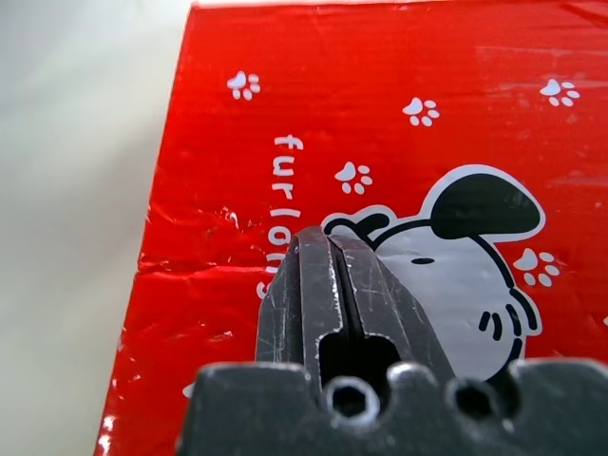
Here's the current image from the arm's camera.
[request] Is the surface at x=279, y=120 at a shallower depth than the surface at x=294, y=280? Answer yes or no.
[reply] No.
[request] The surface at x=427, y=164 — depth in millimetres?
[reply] 114mm.
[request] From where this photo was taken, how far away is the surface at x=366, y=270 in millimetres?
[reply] 73mm.
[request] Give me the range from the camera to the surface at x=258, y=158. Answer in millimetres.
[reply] 122mm.
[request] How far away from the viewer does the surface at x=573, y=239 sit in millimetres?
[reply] 102mm.
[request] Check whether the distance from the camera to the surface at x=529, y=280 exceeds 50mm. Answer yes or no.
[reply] Yes.
